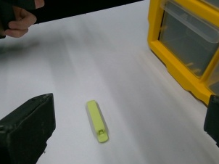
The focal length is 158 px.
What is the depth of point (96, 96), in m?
0.256
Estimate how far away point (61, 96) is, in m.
0.259
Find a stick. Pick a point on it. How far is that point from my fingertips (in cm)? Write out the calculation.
Where the fingertips would meet: at (126, 96), depth ≈ 11.2 cm
Stick: at (98, 120), depth ≈ 21.6 cm
Forward = object depth − fingertip depth = 21.6 − 11.2 = 10.4 cm
Right of the fingertips ≈ -3.0 cm
Down from the fingertips ≈ 4.0 cm
Distance = √(forward² + right² + down²) = √(10.4² + (-3.0)² + 4.0²) = 11.5 cm
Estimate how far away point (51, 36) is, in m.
0.373
